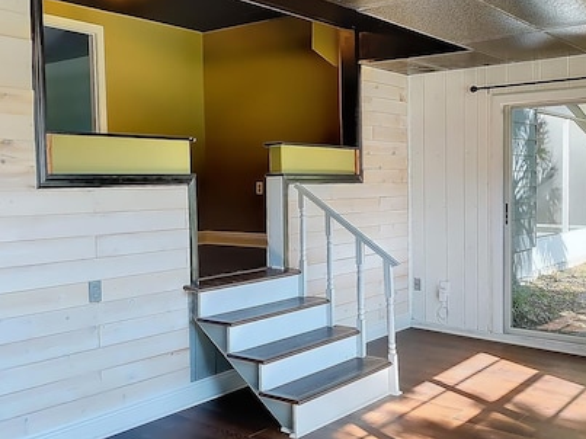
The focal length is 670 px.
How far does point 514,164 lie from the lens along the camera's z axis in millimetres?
5306

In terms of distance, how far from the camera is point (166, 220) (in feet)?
12.7

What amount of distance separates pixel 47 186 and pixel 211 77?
324 cm

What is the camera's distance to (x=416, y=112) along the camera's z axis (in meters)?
5.78

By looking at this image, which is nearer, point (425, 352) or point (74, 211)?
point (74, 211)

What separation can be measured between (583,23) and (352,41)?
1811 millimetres

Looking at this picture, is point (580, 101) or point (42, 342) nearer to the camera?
point (42, 342)

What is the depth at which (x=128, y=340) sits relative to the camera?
3.69 metres

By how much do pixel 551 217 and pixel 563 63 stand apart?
3.93ft

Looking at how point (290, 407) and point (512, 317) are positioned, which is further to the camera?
point (512, 317)

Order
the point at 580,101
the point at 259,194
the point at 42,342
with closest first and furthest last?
1. the point at 42,342
2. the point at 580,101
3. the point at 259,194

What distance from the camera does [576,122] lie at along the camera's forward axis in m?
4.99

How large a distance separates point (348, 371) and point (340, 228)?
4.74ft

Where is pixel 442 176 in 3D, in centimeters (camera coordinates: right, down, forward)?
(128, -37, 565)

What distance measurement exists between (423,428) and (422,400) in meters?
0.45

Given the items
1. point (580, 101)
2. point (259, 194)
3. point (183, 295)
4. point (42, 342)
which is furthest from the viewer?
point (259, 194)

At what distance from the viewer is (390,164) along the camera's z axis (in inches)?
222

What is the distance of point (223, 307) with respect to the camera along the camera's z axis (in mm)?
4074

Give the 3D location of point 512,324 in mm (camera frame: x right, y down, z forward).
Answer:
(1793, 861, 5366)

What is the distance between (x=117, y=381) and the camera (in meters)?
3.65

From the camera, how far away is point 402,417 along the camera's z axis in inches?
147

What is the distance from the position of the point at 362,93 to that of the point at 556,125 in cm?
155

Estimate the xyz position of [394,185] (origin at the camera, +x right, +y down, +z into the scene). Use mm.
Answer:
(876, -294, 5698)
